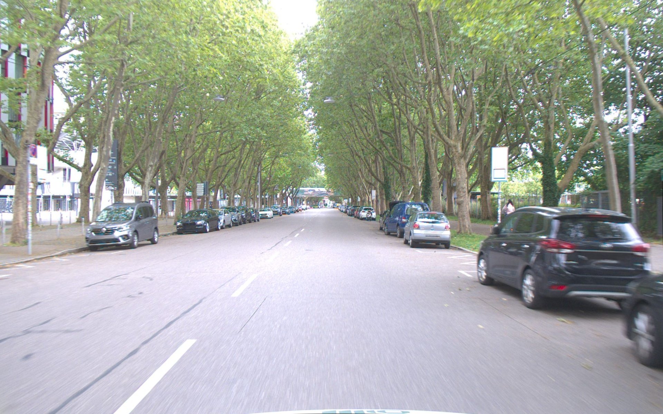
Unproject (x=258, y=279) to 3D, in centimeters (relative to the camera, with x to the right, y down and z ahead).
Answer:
(-163, 151, 1163)

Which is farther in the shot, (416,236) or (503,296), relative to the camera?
(416,236)

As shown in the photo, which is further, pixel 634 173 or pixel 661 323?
pixel 634 173

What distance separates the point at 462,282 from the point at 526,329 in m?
4.53

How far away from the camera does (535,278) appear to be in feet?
29.9

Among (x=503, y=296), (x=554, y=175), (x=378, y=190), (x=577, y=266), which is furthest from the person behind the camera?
(x=378, y=190)

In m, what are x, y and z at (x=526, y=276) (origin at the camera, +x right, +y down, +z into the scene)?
(3.16, 1.17, 9.32)

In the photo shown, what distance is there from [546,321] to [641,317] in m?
1.80

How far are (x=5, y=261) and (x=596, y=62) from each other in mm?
17889

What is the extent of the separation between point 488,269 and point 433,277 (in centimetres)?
138

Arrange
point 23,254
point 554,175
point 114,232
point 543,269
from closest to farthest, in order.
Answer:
point 543,269 → point 23,254 → point 114,232 → point 554,175

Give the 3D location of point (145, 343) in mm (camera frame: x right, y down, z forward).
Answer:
(-2129, 1487, 6203)

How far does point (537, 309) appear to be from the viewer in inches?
350

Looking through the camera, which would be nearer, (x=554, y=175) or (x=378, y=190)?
(x=554, y=175)

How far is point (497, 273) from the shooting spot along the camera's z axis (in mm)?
10947

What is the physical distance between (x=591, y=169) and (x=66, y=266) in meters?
31.8

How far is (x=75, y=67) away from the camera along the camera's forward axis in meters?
22.2

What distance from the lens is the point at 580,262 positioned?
840cm

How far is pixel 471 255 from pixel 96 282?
12.1m

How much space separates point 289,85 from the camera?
51.7 metres

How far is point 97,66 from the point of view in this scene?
20.3m

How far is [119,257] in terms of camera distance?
61.0 feet

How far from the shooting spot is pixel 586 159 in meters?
37.1
